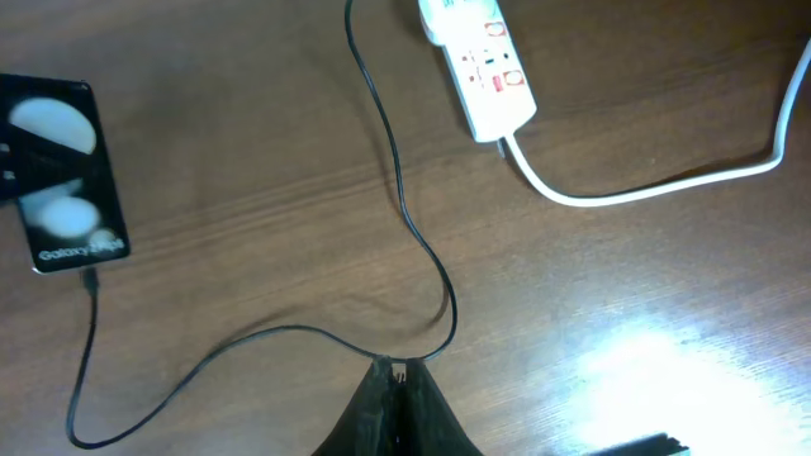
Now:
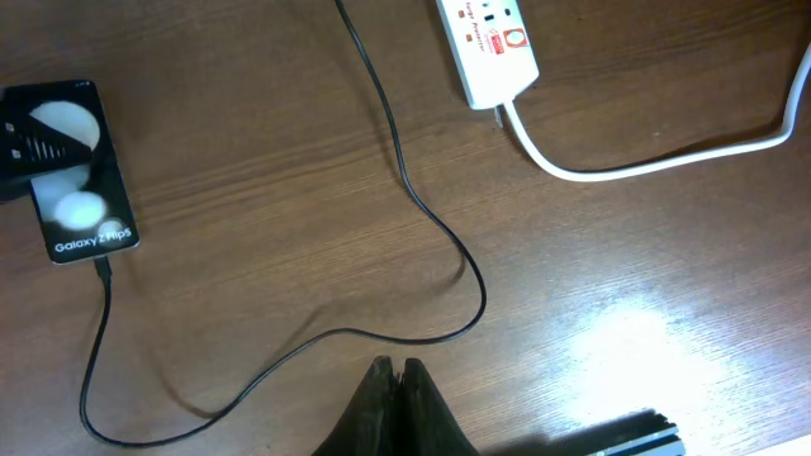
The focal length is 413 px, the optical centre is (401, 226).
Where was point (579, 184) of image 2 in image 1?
[579, 209]
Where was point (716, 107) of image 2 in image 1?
[708, 135]
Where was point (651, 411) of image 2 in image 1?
[664, 434]
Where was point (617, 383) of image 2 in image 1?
[627, 404]
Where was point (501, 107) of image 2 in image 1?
[502, 139]
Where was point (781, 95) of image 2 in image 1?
[770, 124]
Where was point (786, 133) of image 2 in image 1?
[777, 158]
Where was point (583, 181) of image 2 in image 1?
[583, 206]
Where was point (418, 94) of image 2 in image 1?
[427, 129]
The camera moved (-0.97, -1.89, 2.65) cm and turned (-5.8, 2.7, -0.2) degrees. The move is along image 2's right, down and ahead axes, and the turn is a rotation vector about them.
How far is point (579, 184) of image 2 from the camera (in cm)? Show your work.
Same point in image 1: (579, 209)
Lens distortion: small
Corrected for the turn = (579, 209) rotated by (5.8, -2.7, 0.2) degrees = (558, 168)
Shift in x = 558 - 579 = -21 px
Pixels from centre = 558 - 401 = 157 px
Depth = (focal length * move right - pixels from centre * move ahead) / shift = (413 * (-0.97) - 157 * 2.65) / (-21) = (-400.61 - 416.05) / (-21) = -816.66 / (-21) = 38.9 cm
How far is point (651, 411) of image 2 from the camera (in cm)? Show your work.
Same point in image 1: (664, 434)
Lens distortion: small
Corrected for the turn = (664, 434) rotated by (5.8, -2.7, 0.2) degrees = (626, 380)
Shift in y = 380 - 411 = -31 px
Pixels from centre = 380 - 226 = 154 px
Depth = (focal length * move down - pixels from centre * move ahead) / shift = (413 * (-1.89) - 154 * 2.65) / (-31) = (-780.57 - 408.1) / (-31) = -1188.67 / (-31) = 38.3 cm
